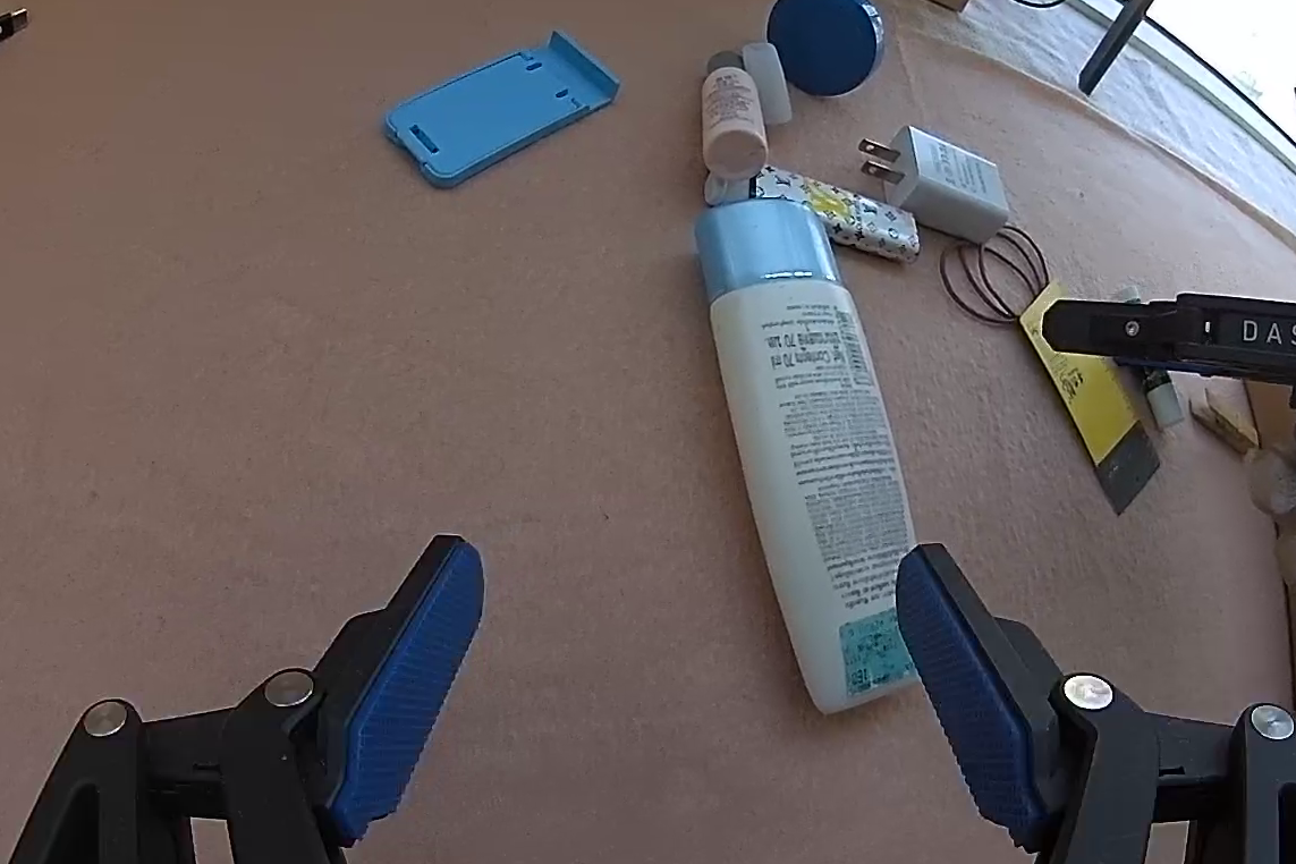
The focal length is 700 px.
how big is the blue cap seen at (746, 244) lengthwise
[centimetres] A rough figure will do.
approximately 4 centimetres
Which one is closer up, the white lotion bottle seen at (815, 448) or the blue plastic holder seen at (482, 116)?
the white lotion bottle
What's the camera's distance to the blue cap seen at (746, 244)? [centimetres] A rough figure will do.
approximately 19 centimetres
